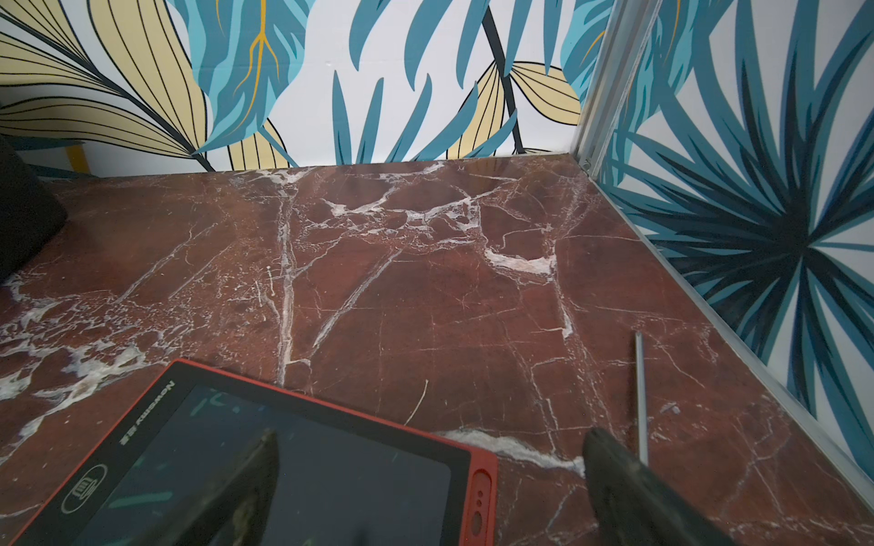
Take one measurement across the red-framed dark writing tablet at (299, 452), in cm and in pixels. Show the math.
Real span ≈ 22.8 cm
Edge pixels: (90, 452), (490, 452)
Apparent span = 490 − 90 = 400 px
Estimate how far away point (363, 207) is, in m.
0.342
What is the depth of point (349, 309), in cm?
24.7
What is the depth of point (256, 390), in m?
0.199
